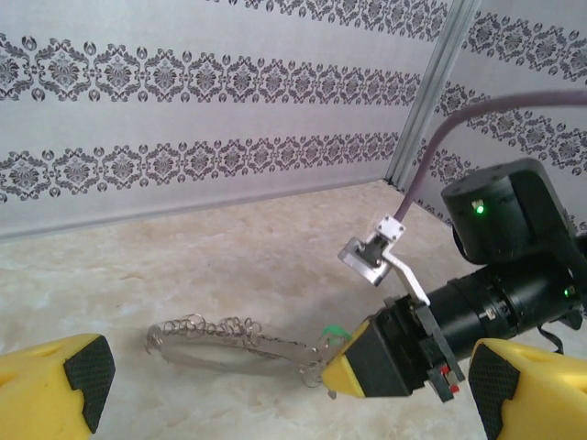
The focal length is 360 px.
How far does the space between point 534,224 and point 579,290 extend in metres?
0.051

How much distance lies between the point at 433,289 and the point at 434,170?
376 mm

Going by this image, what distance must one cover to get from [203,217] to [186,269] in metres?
0.124

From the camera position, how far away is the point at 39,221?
1.636 ft

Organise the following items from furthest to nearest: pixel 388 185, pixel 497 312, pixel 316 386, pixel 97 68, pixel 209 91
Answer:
pixel 388 185
pixel 209 91
pixel 97 68
pixel 316 386
pixel 497 312

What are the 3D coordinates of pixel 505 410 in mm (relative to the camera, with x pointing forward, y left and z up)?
(80, -49, -42)

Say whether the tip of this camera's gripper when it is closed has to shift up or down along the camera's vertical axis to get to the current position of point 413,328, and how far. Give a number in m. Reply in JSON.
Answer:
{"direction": "down", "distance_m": 0.047}

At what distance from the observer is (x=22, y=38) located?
388 mm

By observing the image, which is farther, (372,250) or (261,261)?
(261,261)

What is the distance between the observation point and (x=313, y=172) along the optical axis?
0.760m

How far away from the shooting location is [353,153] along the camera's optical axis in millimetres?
800

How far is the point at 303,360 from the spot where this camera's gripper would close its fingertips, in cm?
33.0

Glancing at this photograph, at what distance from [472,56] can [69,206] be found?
78.5 centimetres

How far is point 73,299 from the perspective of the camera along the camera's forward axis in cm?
40.5

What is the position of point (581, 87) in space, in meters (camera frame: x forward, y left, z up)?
(0.593, -0.489, 0.225)

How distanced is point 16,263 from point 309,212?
17.44 inches

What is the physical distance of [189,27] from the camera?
47.5 centimetres

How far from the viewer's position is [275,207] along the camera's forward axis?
65.8 cm

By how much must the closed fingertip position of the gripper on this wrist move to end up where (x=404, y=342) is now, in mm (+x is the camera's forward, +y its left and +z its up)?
(184, -89, -58)

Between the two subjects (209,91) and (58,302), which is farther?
(209,91)

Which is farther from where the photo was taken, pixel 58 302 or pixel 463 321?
pixel 58 302

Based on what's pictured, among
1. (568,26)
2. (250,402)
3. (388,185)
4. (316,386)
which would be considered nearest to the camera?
(250,402)

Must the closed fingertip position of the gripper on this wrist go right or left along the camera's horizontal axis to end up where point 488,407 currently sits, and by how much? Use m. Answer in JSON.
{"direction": "right", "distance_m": 0.048}

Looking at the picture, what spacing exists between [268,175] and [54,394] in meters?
0.634

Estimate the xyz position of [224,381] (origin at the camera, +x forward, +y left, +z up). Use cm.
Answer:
(36.2, 6.4, -16.0)

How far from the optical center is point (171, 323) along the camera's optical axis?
0.407 metres

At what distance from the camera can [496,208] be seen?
252mm
